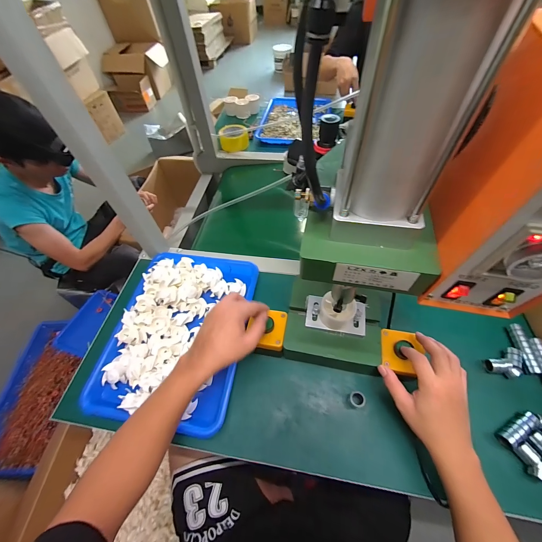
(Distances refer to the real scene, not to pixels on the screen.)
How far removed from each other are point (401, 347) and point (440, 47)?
1.261 ft

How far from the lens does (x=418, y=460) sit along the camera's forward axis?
37.9 centimetres

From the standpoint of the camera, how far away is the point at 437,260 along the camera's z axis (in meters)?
0.222

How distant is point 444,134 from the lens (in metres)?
0.158

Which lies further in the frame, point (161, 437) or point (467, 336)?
point (467, 336)

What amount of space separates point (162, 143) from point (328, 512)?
7.935ft

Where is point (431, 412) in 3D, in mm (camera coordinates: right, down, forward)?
(212, 187, 334)

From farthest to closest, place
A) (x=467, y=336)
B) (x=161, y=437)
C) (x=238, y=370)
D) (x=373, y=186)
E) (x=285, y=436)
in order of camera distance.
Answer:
(x=467, y=336), (x=238, y=370), (x=285, y=436), (x=161, y=437), (x=373, y=186)

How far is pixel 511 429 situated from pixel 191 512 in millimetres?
567

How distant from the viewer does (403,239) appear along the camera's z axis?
229 mm

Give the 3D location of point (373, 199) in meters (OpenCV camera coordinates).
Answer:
(0.082, -0.057, 0.202)

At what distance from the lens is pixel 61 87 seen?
13.70 inches

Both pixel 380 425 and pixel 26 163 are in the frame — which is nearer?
pixel 380 425

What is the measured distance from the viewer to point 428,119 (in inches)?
5.82

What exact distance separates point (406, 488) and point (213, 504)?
0.356 metres

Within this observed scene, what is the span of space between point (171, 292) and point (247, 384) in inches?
9.05

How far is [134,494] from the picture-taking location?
306 millimetres

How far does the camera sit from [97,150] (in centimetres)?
40.8

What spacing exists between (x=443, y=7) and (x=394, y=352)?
41.1 centimetres

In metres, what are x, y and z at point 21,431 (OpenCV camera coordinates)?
(-0.964, 0.622, 0.977)

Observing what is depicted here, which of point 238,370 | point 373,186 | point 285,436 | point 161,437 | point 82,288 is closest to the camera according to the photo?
point 373,186

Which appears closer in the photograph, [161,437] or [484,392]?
[161,437]

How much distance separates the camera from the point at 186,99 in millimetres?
737
